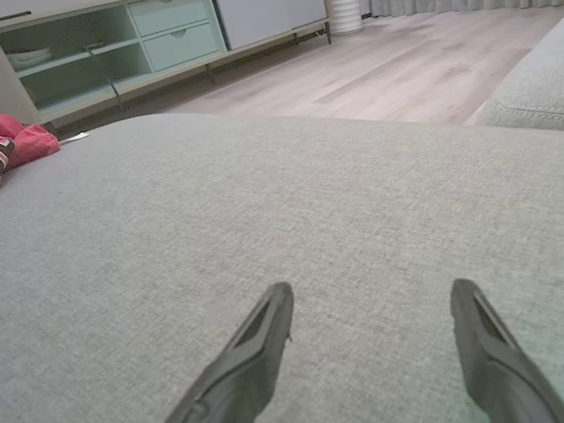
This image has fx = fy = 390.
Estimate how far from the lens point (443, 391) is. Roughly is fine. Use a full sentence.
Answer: Point (443, 391) sits 0.1 m from the camera.
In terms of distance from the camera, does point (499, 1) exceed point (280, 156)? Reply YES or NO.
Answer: YES.
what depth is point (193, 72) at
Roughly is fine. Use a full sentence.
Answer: The distance from the camera to point (193, 72) is 2.3 m.
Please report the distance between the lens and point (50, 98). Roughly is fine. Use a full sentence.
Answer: The camera is separated from point (50, 98) by 1.9 m.
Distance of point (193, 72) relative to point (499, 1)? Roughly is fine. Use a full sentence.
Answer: As the crow flies, point (499, 1) to point (193, 72) is 2.5 m.
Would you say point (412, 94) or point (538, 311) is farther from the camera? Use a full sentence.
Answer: Looking at point (412, 94) and point (538, 311), the one further back is point (412, 94).
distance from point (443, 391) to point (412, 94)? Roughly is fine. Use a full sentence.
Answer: From point (443, 391) to point (412, 94) it is 1.7 m.
